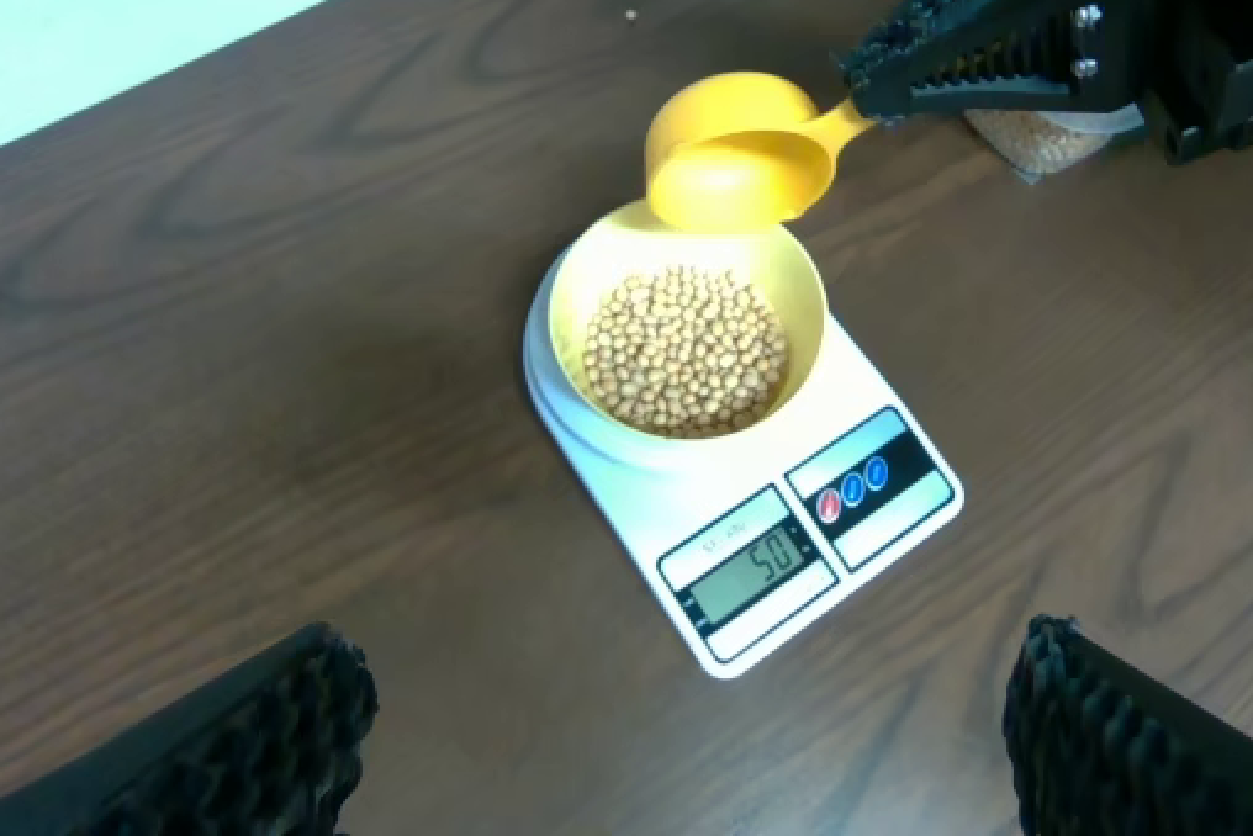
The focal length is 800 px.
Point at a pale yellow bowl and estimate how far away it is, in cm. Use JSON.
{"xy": [627, 245], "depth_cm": 37.7}
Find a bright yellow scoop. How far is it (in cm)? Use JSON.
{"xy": [716, 193], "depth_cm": 28.3}
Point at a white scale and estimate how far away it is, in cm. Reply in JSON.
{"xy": [765, 536], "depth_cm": 37.4}
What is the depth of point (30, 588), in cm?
36.7
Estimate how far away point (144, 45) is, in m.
0.466
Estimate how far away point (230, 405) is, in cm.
40.5
